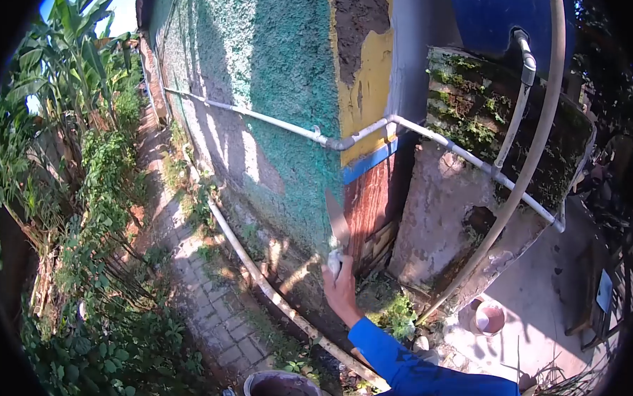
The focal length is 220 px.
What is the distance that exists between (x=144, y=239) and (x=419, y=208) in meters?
2.808

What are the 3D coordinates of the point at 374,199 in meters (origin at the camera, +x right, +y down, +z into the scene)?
(0.258, 0.006, 0.948)

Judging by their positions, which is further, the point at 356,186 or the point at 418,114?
the point at 418,114

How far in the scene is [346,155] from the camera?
64.9 cm

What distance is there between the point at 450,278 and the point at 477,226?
37.3 centimetres

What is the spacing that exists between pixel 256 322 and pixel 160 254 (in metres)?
1.328

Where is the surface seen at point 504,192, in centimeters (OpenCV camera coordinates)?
(59.5, -1.4, 50.7)

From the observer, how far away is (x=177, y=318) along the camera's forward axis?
1.282m

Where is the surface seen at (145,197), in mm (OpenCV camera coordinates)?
(-2548, -3, 2545)

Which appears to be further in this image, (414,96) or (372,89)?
(414,96)

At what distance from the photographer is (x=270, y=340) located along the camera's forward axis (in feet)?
4.080

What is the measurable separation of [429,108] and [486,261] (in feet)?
2.152

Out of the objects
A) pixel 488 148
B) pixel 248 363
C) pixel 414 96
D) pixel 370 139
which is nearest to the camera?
pixel 488 148

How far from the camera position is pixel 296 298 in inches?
64.38

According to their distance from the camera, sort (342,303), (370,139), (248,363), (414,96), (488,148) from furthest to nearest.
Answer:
(248,363) → (414,96) → (370,139) → (488,148) → (342,303)

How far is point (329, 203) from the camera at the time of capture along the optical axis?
0.492 m

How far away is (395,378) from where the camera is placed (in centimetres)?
31.9

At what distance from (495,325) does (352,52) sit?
1.575 meters

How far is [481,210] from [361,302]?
79.1 centimetres

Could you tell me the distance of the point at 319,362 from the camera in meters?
1.159

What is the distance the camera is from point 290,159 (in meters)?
0.881

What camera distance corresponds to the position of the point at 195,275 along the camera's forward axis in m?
1.699

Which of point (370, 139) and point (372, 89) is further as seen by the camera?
point (370, 139)
